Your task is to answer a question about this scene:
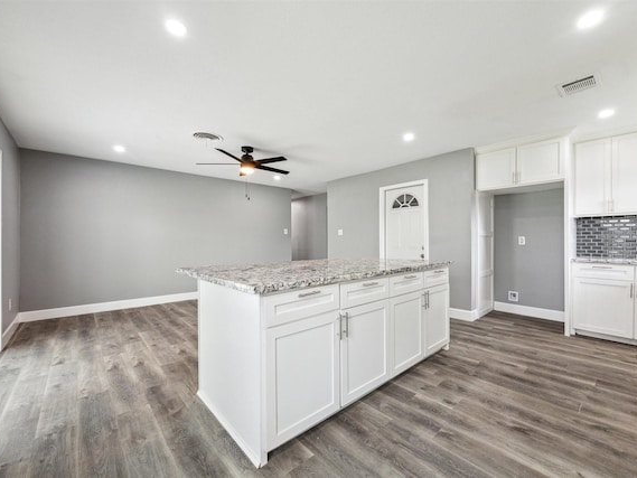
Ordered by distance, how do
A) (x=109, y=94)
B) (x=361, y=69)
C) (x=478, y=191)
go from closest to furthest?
1. (x=361, y=69)
2. (x=109, y=94)
3. (x=478, y=191)

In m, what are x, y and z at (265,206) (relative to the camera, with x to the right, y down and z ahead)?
(-1.21, -0.75, 6.64)

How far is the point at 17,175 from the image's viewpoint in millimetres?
3903

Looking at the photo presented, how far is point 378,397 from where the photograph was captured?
6.73ft

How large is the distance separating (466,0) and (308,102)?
4.77 ft

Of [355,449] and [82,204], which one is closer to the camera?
[355,449]

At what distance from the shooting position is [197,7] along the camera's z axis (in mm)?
1575

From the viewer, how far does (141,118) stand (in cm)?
299

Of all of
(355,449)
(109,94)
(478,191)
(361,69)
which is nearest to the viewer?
(355,449)

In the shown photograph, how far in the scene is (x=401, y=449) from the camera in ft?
5.08

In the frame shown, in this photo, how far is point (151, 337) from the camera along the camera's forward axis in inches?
134

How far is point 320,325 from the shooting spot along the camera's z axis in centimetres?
167

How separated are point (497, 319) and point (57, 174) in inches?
265

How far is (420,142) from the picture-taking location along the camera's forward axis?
370 centimetres

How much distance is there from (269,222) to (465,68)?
5214 millimetres

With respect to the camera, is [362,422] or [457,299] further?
[457,299]

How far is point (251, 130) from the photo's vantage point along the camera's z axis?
3312 mm

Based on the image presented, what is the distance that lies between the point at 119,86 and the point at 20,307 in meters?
3.73

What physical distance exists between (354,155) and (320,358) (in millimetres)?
3307

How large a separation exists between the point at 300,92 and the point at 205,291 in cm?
182

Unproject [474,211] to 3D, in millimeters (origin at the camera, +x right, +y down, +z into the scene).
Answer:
(2178, -390, 3899)

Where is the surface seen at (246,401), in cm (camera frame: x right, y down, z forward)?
(-39, 88, 156)

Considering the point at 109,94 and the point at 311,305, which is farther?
the point at 109,94
